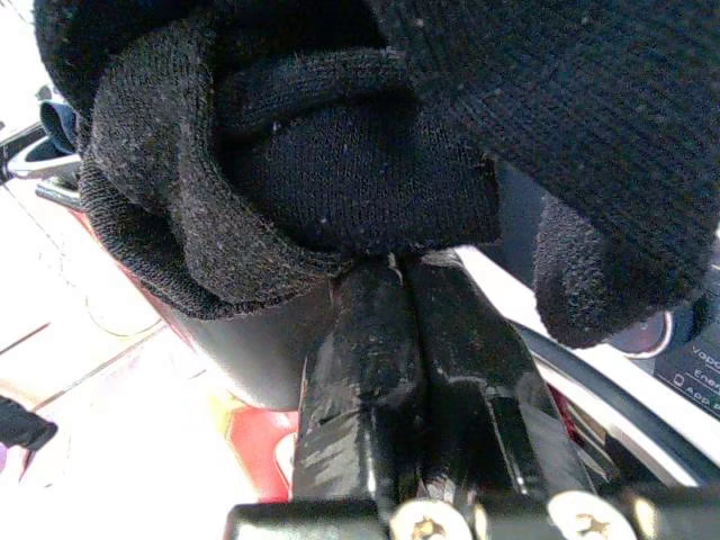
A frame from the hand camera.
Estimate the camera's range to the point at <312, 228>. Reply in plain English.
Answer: Looks like 7.0 centimeters.
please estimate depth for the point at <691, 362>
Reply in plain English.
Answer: 23.1 centimeters or so.
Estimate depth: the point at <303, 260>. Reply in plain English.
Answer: It's roughly 7.1 centimeters from the lens.
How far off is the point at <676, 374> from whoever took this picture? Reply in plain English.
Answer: 23.9 centimeters or so.
